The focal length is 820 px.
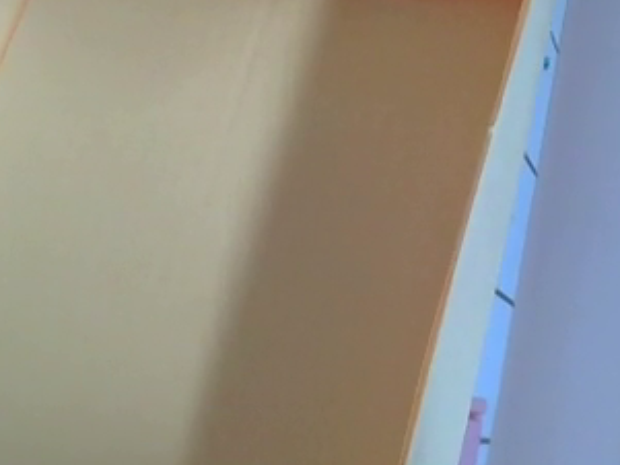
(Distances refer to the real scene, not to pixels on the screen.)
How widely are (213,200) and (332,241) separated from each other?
0.085 ft

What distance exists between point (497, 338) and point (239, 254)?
1.486 ft

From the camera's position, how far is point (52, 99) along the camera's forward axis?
168 millimetres

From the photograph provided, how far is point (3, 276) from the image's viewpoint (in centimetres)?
16.5

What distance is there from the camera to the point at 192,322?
0.16m

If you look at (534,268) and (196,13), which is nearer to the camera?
(196,13)

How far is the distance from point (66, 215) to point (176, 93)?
3.2 cm

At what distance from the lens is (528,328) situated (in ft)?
2.02

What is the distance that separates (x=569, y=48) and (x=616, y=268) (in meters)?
0.19

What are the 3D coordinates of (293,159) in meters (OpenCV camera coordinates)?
(-0.003, -0.014, 0.159)

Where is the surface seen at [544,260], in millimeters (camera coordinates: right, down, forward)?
(182, 22, 621)

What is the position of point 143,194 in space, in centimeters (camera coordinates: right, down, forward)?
(-3.3, -0.7, 16.4)

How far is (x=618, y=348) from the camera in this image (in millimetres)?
586

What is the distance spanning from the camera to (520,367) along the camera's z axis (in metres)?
0.61

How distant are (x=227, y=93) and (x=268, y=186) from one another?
2.1 cm

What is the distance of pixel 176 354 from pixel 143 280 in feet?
0.05

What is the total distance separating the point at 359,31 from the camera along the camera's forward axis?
0.16 meters

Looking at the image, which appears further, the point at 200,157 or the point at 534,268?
the point at 534,268

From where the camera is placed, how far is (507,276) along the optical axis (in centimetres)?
57.7

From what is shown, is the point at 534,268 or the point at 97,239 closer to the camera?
the point at 97,239

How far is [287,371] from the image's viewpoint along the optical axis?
15.1 centimetres
